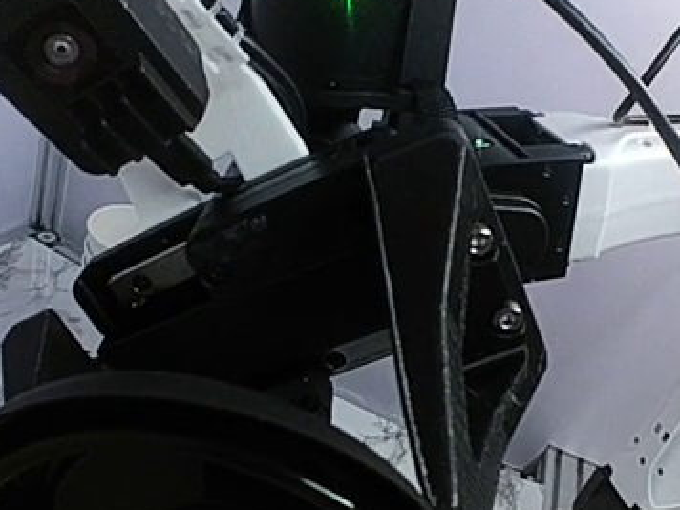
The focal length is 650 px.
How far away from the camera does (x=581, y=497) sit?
1.564ft

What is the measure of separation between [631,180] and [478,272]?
0.147 m

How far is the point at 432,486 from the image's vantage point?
9.0cm

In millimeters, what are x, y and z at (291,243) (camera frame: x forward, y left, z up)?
(155, 12, 3)

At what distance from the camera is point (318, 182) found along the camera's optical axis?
0.484ft

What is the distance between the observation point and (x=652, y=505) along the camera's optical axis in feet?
1.333

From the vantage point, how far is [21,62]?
4.79 inches

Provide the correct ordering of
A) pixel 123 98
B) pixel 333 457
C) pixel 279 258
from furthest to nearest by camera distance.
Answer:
pixel 279 258
pixel 123 98
pixel 333 457

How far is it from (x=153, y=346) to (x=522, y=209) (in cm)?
13.9

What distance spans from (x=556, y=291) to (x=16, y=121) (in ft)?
2.200

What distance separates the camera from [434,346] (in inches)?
4.13

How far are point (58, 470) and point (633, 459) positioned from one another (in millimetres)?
444

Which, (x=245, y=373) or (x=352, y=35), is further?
(x=352, y=35)

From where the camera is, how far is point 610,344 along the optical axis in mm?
655

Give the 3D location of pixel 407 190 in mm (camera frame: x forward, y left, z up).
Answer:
(129, -14, 13)

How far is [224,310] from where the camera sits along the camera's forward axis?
0.541 feet

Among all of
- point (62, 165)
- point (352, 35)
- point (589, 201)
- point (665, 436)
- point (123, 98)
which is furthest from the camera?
point (62, 165)

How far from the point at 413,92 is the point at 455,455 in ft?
0.508

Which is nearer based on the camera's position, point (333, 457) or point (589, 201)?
point (333, 457)

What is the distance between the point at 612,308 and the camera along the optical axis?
0.641m

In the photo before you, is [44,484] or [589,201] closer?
[44,484]

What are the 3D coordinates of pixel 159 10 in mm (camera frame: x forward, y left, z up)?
(128, 40, 52)

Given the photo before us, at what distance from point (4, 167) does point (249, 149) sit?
0.691 metres
